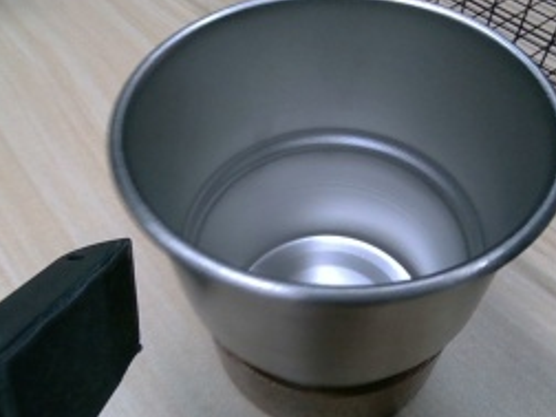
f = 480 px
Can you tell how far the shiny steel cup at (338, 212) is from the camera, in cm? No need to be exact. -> That's 16 centimeters.
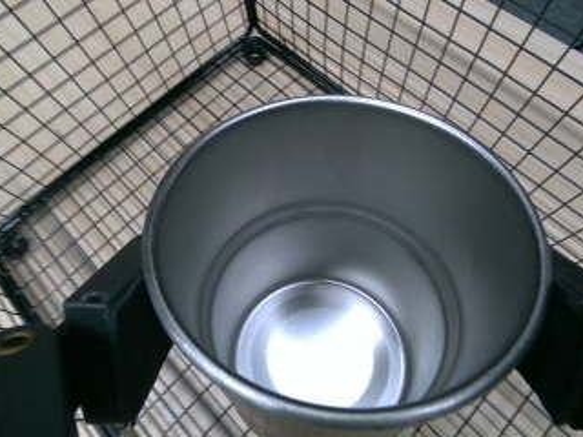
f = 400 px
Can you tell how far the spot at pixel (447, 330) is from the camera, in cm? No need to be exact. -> That's 10 centimeters.
